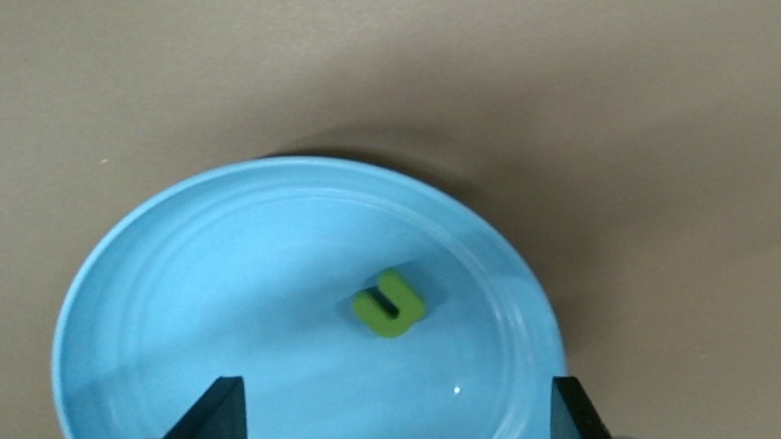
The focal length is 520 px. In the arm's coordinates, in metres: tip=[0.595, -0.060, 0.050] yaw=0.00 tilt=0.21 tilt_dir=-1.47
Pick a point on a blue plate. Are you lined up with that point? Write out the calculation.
Blue plate: at (161, 307)
Going straight down, the gripper lands at: (404, 316)
Error right in the image ≈ -0.097 m
Error up in the image ≈ 0.005 m
Image right, in the arm's axes = (cos(yaw), sin(yaw)) = (cos(0.00), sin(0.00)) = (1.000, 0.000)
Image up, in the arm's axes = (-sin(yaw), cos(yaw)) = (0.000, 1.000)
Move = error right * image right + error up * image up = -0.097 * (1.000, 0.000) + 0.005 * (0.000, 1.000) = (-0.097, 0.005) m
Target = tip + move = (0.595, -0.060) + (-0.097, 0.005) = (0.498, -0.055) m
Length of the move = sqrt((-0.097)^2 + 0.005^2) = 0.097 m
Lined up (within 0.02 m)? 0.097 >= 0.02, so no
